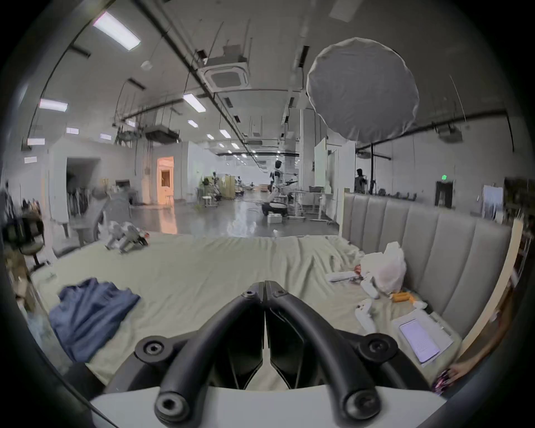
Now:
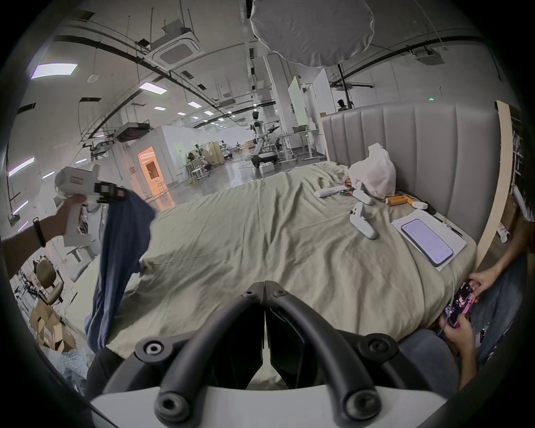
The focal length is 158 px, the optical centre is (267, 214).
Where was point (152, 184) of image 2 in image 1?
[161, 192]
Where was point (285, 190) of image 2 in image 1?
[296, 261]
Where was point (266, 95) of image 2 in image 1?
[292, 146]
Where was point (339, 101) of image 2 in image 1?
[358, 170]
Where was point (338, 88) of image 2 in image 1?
[359, 155]
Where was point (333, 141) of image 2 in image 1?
[350, 220]
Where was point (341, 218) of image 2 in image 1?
[347, 310]
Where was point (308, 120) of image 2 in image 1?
[325, 183]
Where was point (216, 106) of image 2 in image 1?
[243, 141]
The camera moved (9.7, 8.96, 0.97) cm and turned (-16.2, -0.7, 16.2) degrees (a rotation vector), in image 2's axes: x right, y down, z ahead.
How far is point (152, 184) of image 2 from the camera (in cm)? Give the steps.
Same point in image 1: (161, 192)
Lens distortion: too large to triangulate
Depth: about 603.1 cm
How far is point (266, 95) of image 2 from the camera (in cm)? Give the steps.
Same point in image 1: (292, 146)
Lens distortion: too large to triangulate
Depth: about 588.7 cm
